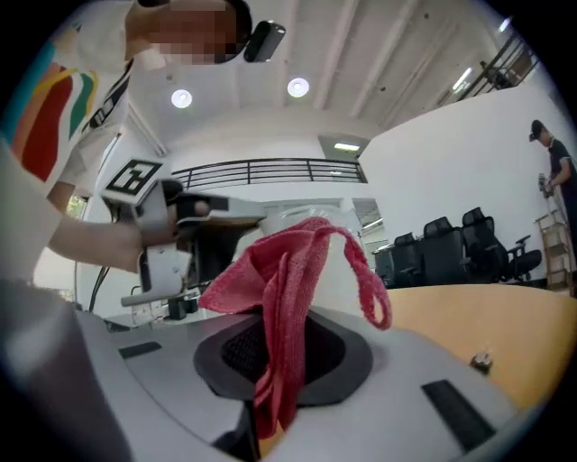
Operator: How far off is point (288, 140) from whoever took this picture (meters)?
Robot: About 3.770 meters.
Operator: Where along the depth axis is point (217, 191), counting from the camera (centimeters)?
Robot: Close to 278.9 centimeters.
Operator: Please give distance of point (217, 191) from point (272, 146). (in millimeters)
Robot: I get 2180 millimeters.
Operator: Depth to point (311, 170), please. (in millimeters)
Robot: About 3487 millimeters.
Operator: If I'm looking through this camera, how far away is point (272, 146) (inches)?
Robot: Roughly 142.9 inches from the viewpoint.
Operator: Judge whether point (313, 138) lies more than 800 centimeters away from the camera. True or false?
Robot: False.
